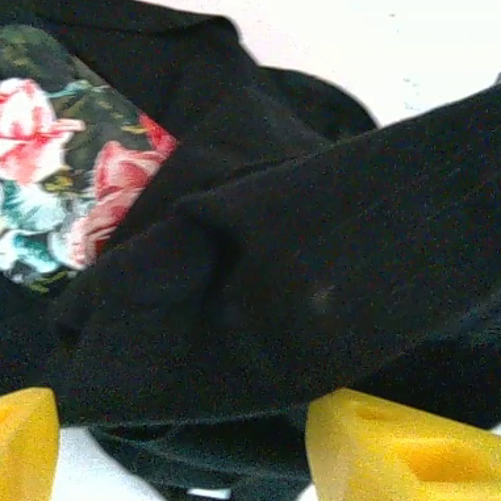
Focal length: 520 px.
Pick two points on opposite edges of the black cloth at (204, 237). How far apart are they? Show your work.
Real size: about 31.9 cm
Edges: (163, 494), (237, 35)
Size in the image = sqrt((237 - 163)^2 + (494 - 35)^2) = 465 px
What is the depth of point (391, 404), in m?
0.081
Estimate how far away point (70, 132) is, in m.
0.230
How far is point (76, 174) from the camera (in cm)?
22.7
